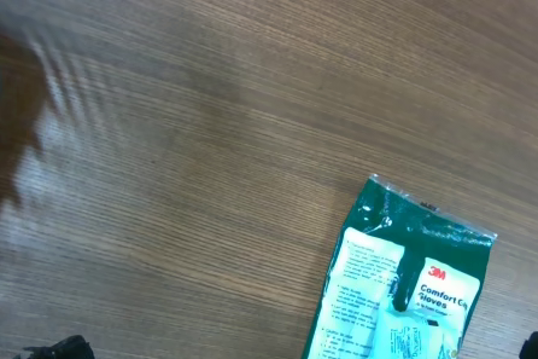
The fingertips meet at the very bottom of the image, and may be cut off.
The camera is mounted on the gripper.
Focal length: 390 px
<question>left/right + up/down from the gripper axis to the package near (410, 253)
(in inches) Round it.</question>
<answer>right: 3 and down: 4</answer>
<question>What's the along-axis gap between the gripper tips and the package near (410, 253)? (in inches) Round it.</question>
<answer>8</answer>
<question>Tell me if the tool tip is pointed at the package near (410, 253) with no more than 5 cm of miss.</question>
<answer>no</answer>
